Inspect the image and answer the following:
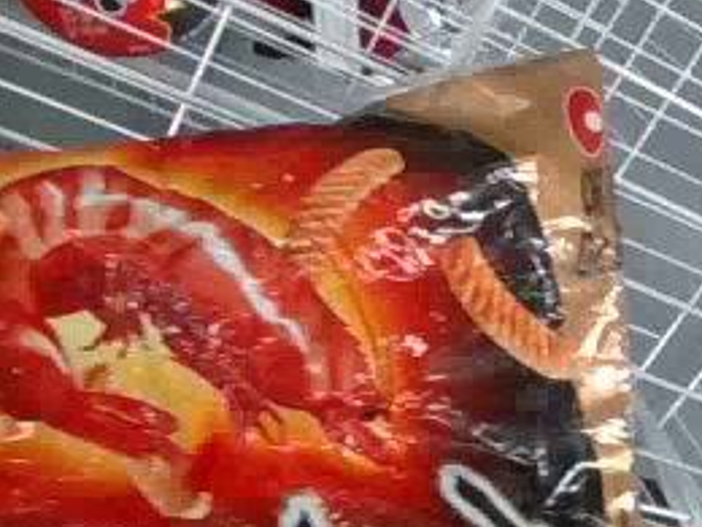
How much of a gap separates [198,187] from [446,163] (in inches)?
2.05

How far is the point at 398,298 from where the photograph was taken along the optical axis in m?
0.223

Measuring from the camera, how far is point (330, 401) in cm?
21.9

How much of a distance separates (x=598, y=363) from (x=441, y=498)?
49 millimetres

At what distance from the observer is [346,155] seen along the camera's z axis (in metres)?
0.224

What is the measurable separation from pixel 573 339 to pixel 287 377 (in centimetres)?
6.7

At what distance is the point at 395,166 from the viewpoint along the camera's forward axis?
8.81 inches

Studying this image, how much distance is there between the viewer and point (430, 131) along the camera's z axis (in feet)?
0.757

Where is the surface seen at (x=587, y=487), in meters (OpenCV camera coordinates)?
(0.054, 0.051, 0.240)

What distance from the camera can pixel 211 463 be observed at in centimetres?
20.9

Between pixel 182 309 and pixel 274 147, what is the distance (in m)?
0.040

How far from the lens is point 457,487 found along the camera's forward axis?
8.92 inches

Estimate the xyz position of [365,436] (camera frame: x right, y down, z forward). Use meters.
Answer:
(0.003, 0.036, 0.221)

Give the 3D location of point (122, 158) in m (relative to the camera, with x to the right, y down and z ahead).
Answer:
(-0.046, -0.021, 0.217)

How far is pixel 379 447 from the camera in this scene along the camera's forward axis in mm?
222

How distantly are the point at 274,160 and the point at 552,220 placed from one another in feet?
0.204

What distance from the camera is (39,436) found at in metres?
0.204

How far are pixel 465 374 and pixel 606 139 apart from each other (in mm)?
62
